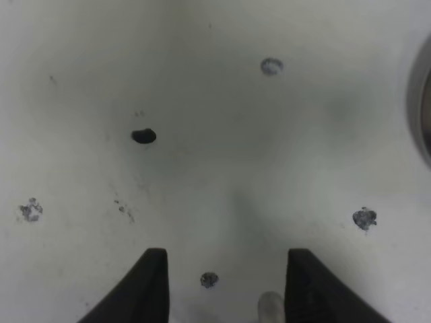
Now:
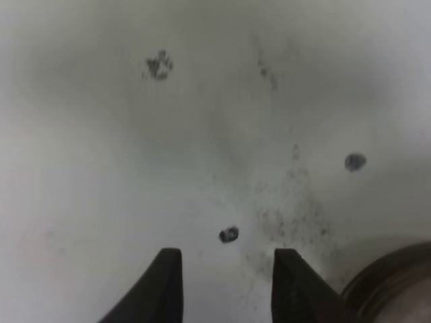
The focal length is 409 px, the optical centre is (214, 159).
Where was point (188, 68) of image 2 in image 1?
[54, 211]
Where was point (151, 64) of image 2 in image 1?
[24, 209]
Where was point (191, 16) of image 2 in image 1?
[54, 167]
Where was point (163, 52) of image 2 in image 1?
[34, 199]
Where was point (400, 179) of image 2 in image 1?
[245, 294]
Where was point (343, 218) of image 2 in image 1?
out of view
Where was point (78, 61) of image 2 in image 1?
out of view
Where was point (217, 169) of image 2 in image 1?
[88, 297]
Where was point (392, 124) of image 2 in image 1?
[232, 247]
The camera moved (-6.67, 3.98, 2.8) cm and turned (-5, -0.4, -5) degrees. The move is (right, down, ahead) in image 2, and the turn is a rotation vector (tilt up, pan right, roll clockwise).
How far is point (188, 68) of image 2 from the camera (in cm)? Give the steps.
Same point in image 1: (54, 211)
Lens distortion: small
Without the rotation = (54, 211) rotated by (5, 0.4, 5) degrees = (56, 161)
Shift in x = 56 − 188 = -132 px
Pixels from centre = 56 − 214 = -158 px
Depth = (focal length × move right − pixels from centre × move ahead) ÷ shift = (409 × (-6.67) − (-158) × 2.8) ÷ (-132) = (-2728.03 − (-442.4)) ÷ (-132) = -2285.63 ÷ (-132) = 17.3 cm
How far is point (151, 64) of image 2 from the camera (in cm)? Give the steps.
Same point in image 1: (24, 209)
Lens distortion: small
Without the rotation = (24, 209) rotated by (5, 0.4, 5) degrees = (26, 157)
Shift in x = 26 − 151 = -125 px
Pixels from centre = 26 − 214 = -188 px
Depth = (focal length × move right − pixels from centre × move ahead) ÷ shift = (409 × (-6.67) − (-188) × 2.8) ÷ (-125) = (-2728.03 − (-526.4)) ÷ (-125) = -2201.63 ÷ (-125) = 17.6 cm
